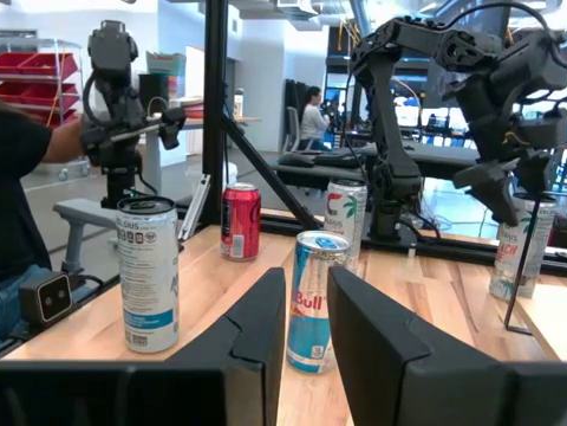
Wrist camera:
> How much left-right adjustment before the fingers are lined up with the white can at column 343, row 218? Answer in metres. Reply in plain English.
Roughly 0.087 m to the right for the white can at column 343, row 218.
> How far should the end effector advance along its axis to be level with the white can at column 343, row 218? Answer in metres. Reply in plain English.
Approx. 0.408 m.
